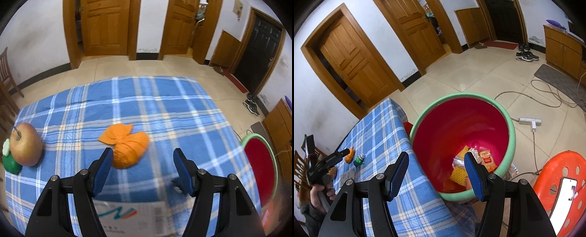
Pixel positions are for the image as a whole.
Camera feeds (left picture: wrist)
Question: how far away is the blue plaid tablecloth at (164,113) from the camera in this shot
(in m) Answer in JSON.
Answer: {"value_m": 0.201}

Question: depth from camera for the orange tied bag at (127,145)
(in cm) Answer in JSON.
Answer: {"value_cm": 13.5}

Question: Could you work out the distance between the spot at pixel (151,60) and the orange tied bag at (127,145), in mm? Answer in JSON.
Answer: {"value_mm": 1705}

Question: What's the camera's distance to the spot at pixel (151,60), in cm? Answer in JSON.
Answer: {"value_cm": 154.8}

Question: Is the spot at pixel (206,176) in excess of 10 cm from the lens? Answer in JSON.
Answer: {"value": false}

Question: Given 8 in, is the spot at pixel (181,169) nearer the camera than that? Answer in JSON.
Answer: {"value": true}

